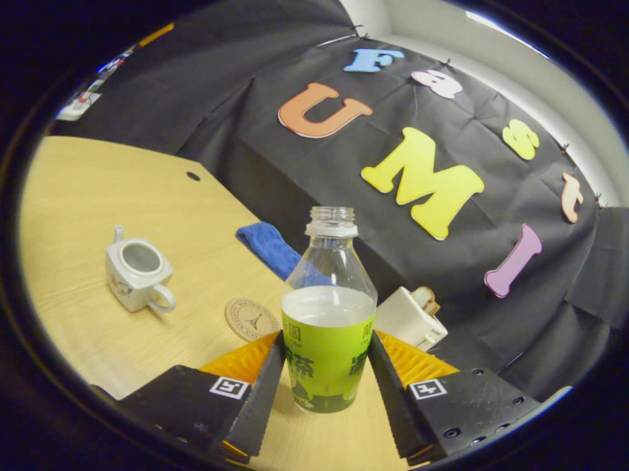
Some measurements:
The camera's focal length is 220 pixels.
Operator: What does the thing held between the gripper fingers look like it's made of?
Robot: It looks like clear plastic.
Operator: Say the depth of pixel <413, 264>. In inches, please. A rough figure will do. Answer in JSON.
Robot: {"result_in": 23}
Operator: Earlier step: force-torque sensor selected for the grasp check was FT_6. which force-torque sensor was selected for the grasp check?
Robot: Sensor FT_6
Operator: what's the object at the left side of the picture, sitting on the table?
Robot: It's a white teapot-like pot with a spout and a handle.
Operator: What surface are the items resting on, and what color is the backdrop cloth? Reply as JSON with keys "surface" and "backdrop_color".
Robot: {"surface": "light wood table", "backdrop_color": "black"}
